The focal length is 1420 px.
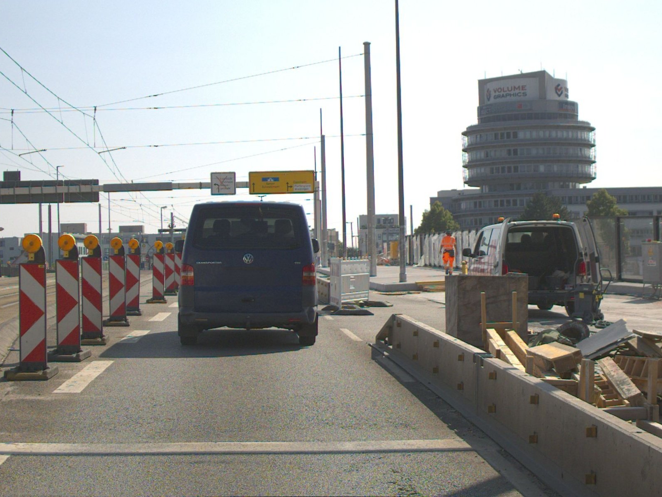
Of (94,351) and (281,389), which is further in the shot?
(94,351)

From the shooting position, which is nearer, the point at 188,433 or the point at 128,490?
the point at 128,490

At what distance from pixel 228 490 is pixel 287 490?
16.0 inches

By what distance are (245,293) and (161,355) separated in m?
1.39

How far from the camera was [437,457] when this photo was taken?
384 inches

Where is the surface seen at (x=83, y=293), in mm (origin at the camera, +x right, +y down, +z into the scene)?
(-2934, 532, 16786)

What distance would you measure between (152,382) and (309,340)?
6.18 metres

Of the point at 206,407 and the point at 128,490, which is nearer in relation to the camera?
the point at 128,490

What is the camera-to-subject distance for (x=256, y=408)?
12263mm

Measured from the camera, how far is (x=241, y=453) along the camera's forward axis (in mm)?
9840

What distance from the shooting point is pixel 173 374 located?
1525 centimetres

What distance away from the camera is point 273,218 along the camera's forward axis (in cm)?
1821

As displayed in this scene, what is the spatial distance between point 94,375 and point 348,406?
3.74 meters

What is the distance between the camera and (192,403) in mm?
12682

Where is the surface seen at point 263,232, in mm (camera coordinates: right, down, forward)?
(-858, -208, 18097)

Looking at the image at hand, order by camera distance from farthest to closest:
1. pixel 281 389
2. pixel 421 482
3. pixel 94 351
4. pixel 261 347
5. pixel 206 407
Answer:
pixel 261 347 → pixel 94 351 → pixel 281 389 → pixel 206 407 → pixel 421 482

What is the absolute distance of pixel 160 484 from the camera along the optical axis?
8.59 metres

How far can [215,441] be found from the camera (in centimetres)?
1036

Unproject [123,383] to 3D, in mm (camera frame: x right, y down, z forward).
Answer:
(-2093, 1351, 14279)

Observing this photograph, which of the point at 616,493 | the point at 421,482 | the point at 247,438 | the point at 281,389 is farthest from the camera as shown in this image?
the point at 281,389

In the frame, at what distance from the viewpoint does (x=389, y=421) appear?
1153cm

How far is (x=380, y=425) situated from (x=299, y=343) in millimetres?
8462

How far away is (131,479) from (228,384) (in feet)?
17.7
